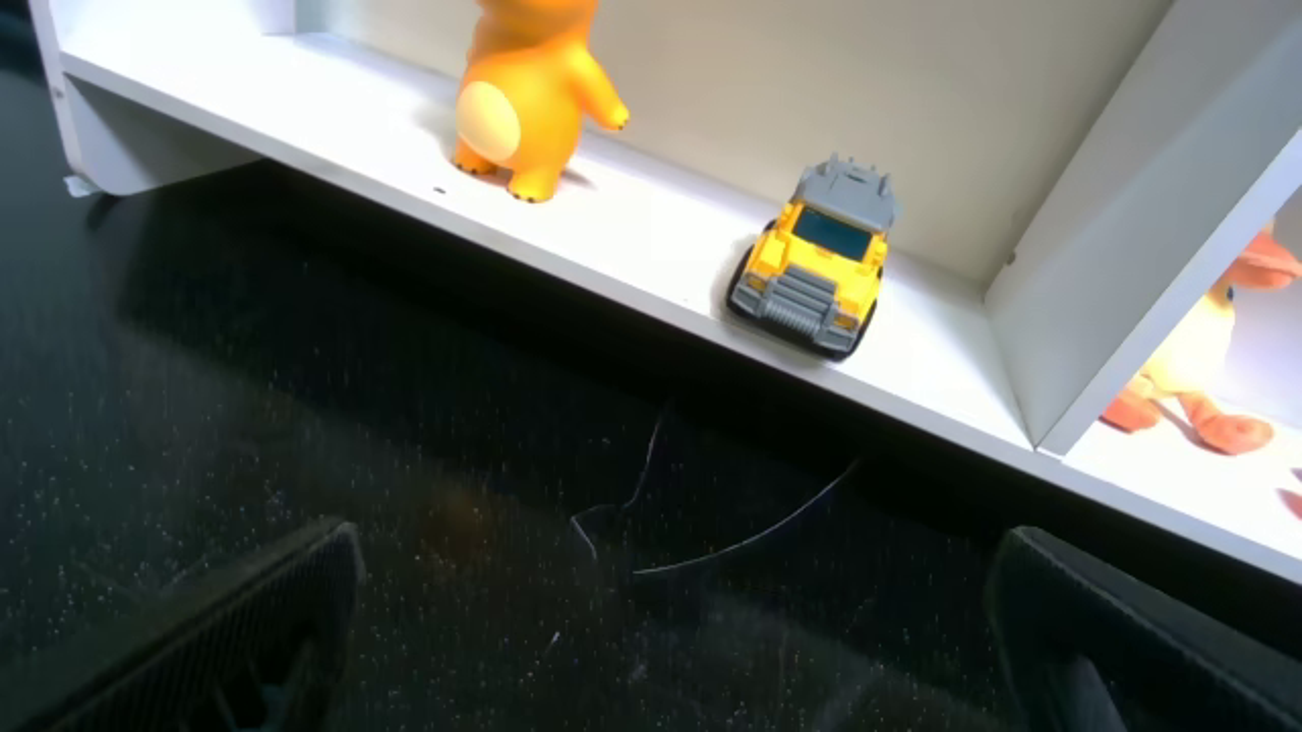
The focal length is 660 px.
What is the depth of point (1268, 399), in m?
0.391
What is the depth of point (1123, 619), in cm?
7.2
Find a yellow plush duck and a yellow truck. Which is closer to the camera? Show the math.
Yellow plush duck: at (1176, 375), depth ≈ 35.1 cm
Yellow truck: at (806, 281), depth ≈ 27.7 cm
Compare the depths: 27.7 < 35.1
Closer to the camera: yellow truck
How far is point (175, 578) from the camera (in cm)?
23.3
